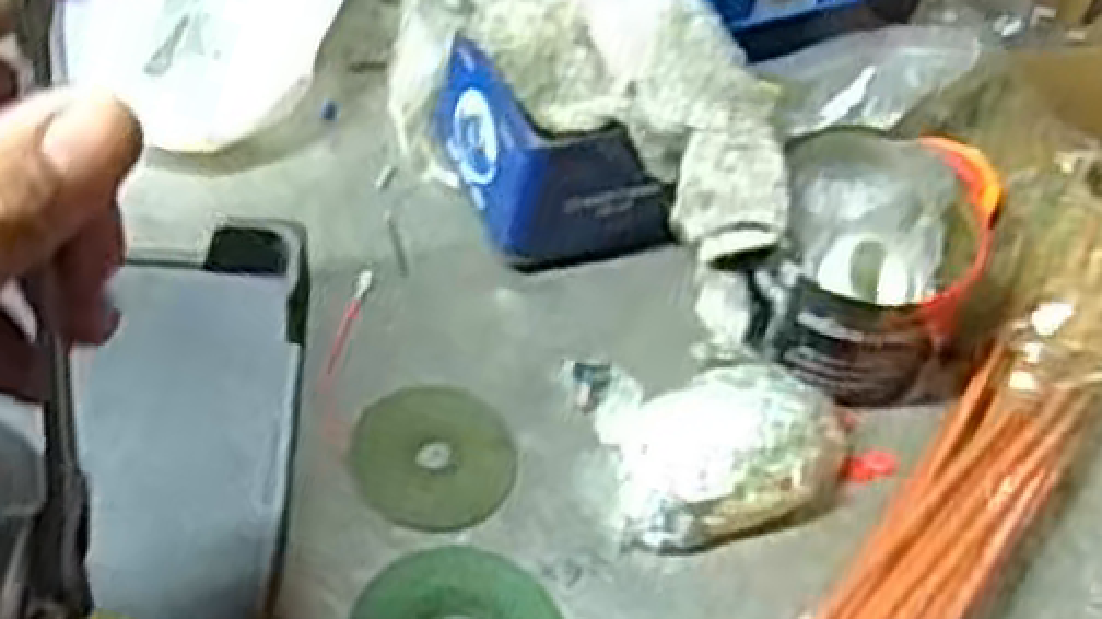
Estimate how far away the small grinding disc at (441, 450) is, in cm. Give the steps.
Edge pixels: (346, 459), (517, 459)
Physical span ~ 8.5 cm
Span in pixels = 517 - 346 = 171 px
Focal length ~ 1550 px
Depth = focal length * physical span / span in pixels = 1550 * 8.5 / 171 = 77.0 cm
